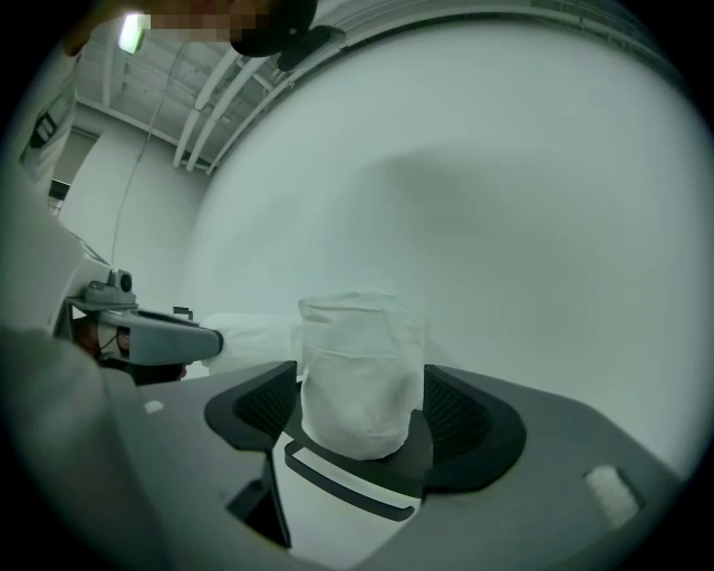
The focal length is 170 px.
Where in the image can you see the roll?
[359,374]

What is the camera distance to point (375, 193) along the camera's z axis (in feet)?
0.691

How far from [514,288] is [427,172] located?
0.166 metres

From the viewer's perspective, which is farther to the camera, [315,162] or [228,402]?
[315,162]

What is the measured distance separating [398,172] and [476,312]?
196 mm

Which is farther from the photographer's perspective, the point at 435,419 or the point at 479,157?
the point at 479,157

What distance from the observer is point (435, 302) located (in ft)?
0.510

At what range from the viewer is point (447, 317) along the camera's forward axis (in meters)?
0.148

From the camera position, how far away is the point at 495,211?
0.454 ft

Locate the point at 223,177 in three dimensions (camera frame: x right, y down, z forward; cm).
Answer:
(-78.3, -61.5, 72.7)

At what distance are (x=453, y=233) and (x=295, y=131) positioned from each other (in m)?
0.568

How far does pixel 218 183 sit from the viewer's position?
78.2 centimetres

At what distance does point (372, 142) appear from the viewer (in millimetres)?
233

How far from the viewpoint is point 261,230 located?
0.336 meters

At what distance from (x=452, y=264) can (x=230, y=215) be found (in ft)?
2.162

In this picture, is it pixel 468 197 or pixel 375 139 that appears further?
pixel 375 139

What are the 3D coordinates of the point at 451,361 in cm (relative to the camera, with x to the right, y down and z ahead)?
(8.8, 7.4, 13.9)

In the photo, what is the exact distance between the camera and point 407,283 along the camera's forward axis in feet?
0.564
